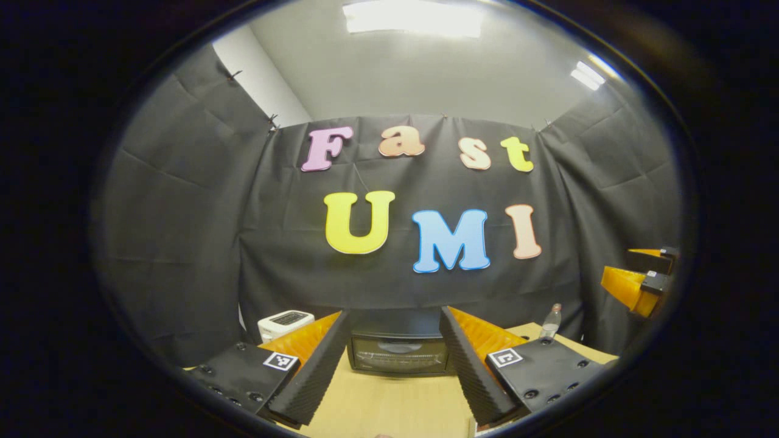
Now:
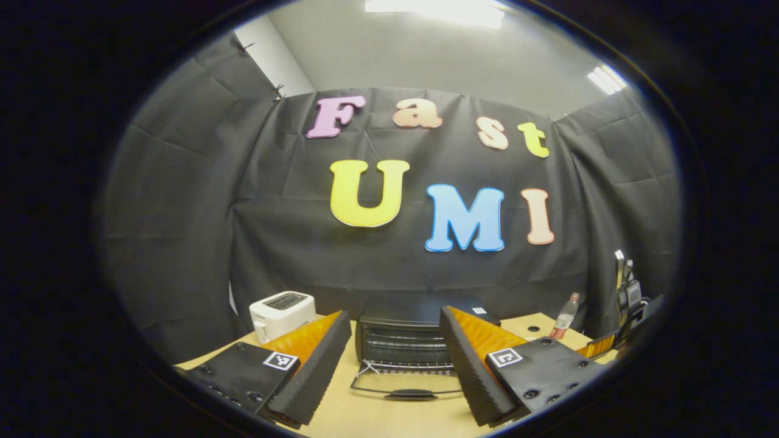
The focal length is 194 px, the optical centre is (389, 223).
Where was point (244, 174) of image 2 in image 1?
[247, 206]
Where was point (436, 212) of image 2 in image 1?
[421, 237]
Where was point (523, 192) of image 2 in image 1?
[507, 209]
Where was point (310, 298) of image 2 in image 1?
[311, 316]
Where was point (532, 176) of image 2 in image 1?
[516, 192]
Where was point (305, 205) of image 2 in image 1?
[304, 236]
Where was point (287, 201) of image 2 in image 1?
[288, 231]
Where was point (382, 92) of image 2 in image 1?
[368, 121]
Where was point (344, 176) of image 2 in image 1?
[336, 208]
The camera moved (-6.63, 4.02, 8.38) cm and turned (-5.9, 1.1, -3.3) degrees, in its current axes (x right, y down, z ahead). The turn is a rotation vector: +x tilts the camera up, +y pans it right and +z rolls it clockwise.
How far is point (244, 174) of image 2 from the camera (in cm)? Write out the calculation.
Match in image 1: (247, 206)
Lens distortion: too large to triangulate
Estimated depth ≈ 76.7 cm
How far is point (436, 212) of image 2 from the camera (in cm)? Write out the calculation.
Match in image 1: (421, 237)
Lens distortion: small
With the camera's turn undone = (421, 237) rotated by (5.9, -1.1, 3.3) degrees = (417, 219)
Shift in x = 417 - 436 = -19 px
Pixels from centre = 417 - 389 = 28 px
Depth = (focal length · move right - pixels from centre · move ahead) / shift = (194 · (-6.63) - 28 · 8.38) / (-19) = (-1286.22 - 234.64) / (-19) = -1520.86 / (-19) = 80.0 cm
